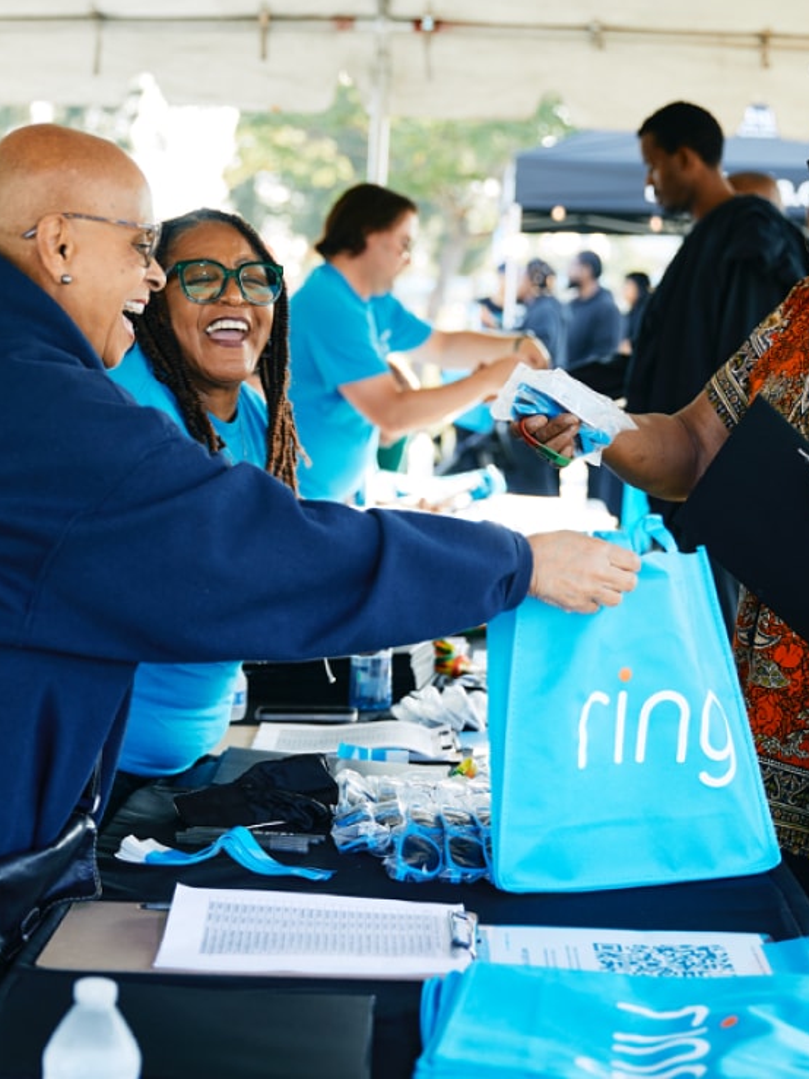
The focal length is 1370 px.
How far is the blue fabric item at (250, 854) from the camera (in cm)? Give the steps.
Endpoints: (146, 854), (332, 872)
Real span ~ 23.4 cm
Apparent span = sqrt((332 - 146)**2 + (872 - 854)**2) = 187 px
Distance from the camera = focal length * real span / apparent span = 1370 * 23.4 / 187 = 171.4 cm
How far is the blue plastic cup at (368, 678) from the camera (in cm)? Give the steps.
Endpoints: (377, 652), (376, 713)
Real span ~ 12.6 cm
Apparent span = sqrt((377 - 376)**2 + (713 - 652)**2) = 61 px
Distance from the camera = focal length * real span / apparent span = 1370 * 12.6 / 61 = 283.0 cm
